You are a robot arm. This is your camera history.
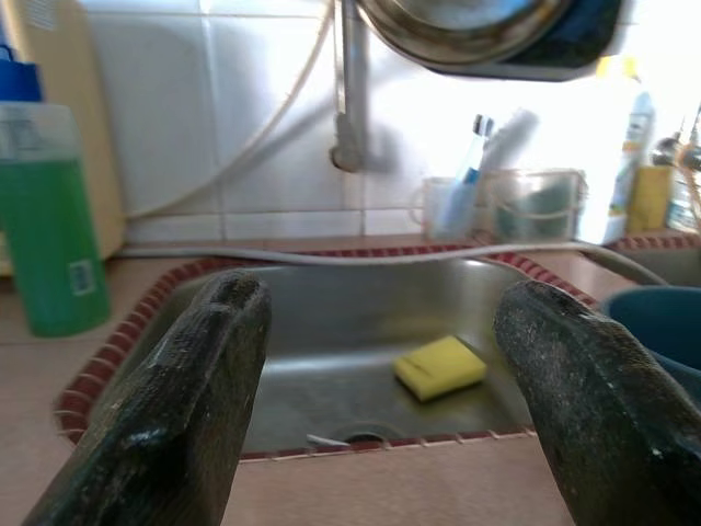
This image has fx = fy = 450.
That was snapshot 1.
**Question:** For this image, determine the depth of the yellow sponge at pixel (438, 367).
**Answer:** 52.9 centimeters.

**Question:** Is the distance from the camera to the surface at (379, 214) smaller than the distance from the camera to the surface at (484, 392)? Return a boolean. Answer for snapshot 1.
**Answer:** False

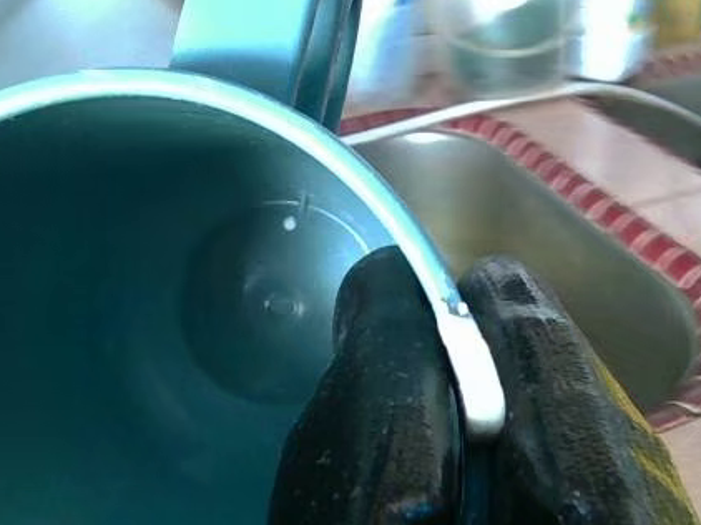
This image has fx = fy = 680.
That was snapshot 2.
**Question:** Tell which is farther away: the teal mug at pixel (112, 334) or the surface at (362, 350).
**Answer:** The teal mug at pixel (112, 334).

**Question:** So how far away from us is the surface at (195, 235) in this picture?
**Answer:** 13.9 centimeters.

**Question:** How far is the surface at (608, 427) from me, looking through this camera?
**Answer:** 6.0 centimeters.

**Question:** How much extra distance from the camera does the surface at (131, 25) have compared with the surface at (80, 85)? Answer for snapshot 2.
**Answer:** 42.7 centimeters.

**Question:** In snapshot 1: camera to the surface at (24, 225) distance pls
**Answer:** 30.7 centimeters.

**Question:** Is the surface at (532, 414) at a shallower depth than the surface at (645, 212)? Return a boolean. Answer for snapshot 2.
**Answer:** True

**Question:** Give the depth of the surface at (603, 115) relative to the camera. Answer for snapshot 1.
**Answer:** 52.4 centimeters.

